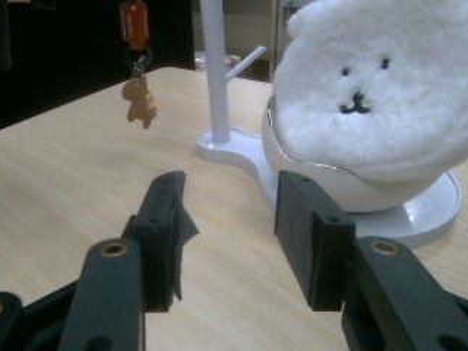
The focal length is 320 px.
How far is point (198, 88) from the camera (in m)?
0.540
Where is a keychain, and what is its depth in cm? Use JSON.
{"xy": [136, 94], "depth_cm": 31.4}
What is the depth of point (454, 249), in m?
0.229
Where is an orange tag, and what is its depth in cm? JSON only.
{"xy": [133, 18], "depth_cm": 28.7}
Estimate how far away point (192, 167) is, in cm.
34.5
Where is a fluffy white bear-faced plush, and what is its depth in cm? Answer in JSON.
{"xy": [392, 84], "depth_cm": 18.6}
